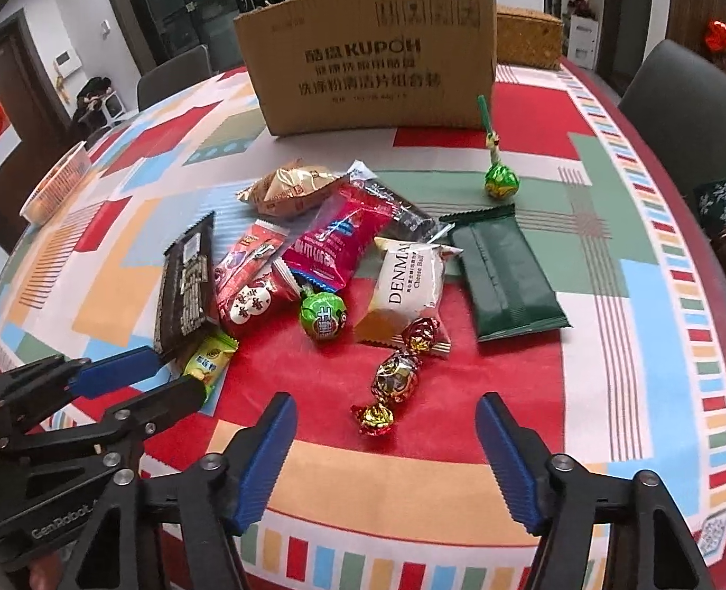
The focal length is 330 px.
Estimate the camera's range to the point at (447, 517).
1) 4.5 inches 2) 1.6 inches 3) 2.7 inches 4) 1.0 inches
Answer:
1) 4.5 inches
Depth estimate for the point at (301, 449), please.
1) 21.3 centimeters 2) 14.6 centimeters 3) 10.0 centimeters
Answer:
2) 14.6 centimeters
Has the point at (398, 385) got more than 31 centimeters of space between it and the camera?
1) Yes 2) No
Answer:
2) No
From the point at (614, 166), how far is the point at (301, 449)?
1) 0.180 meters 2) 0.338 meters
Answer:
2) 0.338 meters
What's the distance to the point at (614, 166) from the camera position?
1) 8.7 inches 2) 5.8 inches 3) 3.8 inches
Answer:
1) 8.7 inches
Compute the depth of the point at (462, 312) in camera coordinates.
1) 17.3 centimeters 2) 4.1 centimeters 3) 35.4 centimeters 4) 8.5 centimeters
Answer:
1) 17.3 centimeters
